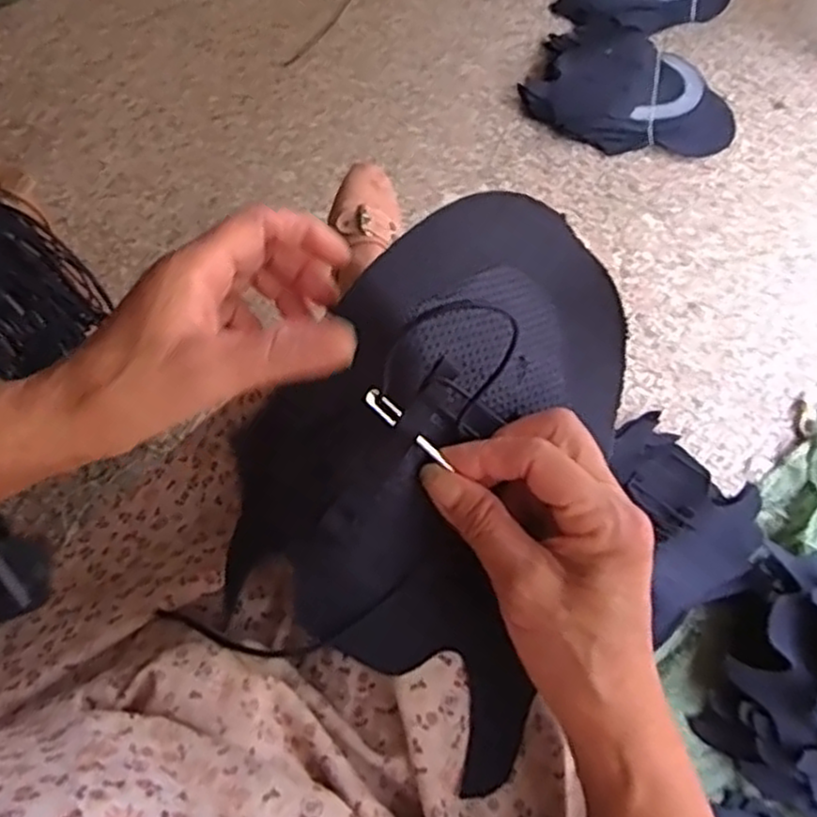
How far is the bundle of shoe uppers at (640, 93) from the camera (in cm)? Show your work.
Opposite edges: (543, 53), (734, 138)
Actual span ~ 33.2 cm
Apparent span = sqrt((734 - 543)**2 + (138 - 53)**2) = 209 px
Focal length ~ 740 px
Distance from the camera = focal length * actual span / apparent span = 740 * 33.2 / 209 = 117.6 cm
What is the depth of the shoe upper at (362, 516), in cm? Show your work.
Opposite edges: (502, 192), (464, 796)
Actual span ~ 27.6 cm
Apparent span = sqrt((502 - 464)**2 + (796 - 192)**2) = 605 px
Distance from the camera = focal length * actual span / apparent span = 740 * 27.6 / 605 = 33.8 cm
